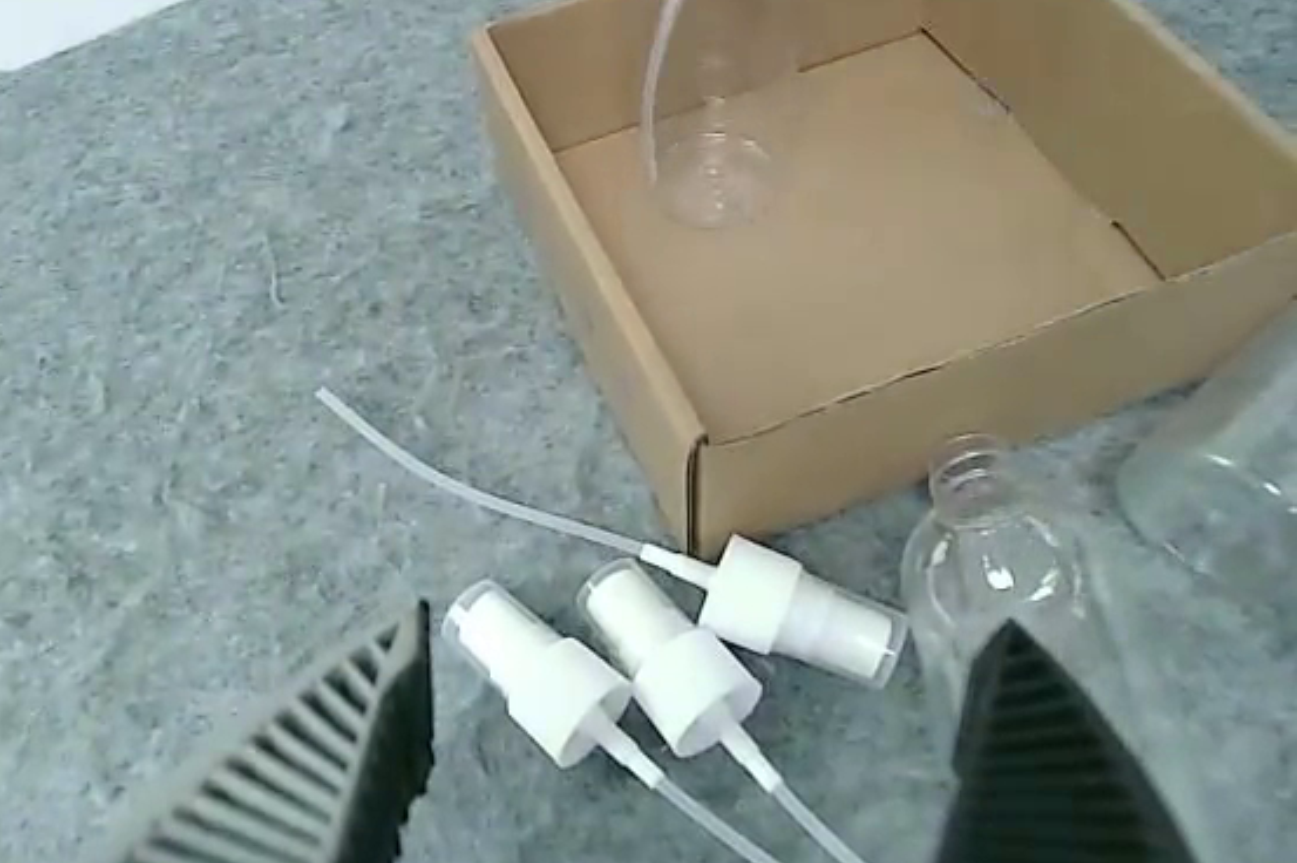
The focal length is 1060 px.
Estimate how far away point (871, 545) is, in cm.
26.3
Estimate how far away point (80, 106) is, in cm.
43.1
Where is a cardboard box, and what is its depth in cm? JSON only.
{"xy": [969, 392], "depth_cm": 24.6}
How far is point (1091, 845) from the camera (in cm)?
8.4
